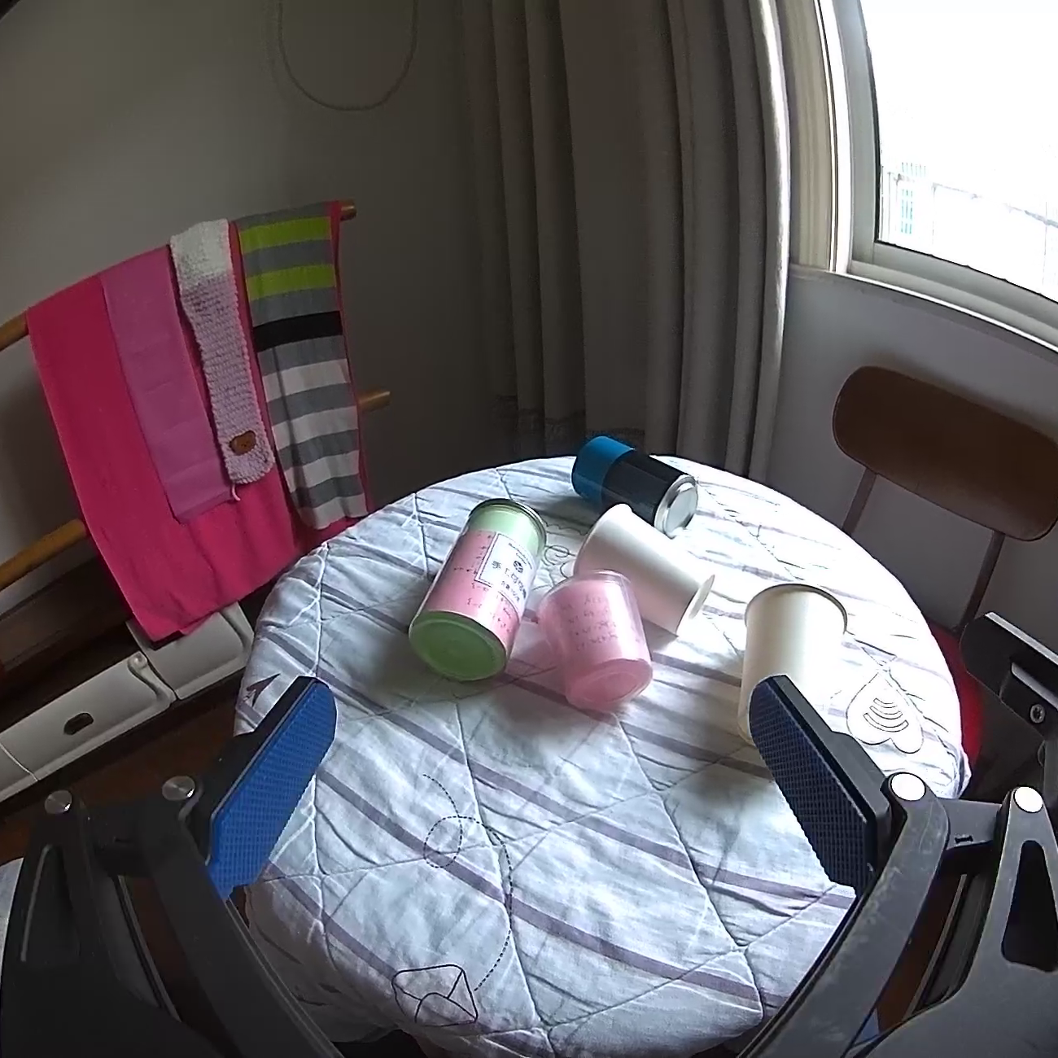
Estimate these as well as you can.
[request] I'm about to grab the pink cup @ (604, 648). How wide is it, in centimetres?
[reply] About 5.8 cm across.
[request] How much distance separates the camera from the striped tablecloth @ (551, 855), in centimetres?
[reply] Looks like 22.7 cm.
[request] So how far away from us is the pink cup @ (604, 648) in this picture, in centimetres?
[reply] Estimated at 28.5 cm.
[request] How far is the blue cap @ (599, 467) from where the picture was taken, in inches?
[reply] The camera is 18.5 in from the blue cap @ (599, 467).
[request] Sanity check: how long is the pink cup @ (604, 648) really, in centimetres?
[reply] Around 8.9 cm, longest side.
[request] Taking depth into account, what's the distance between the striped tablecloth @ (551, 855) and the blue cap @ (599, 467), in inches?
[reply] Around 13.4 in.
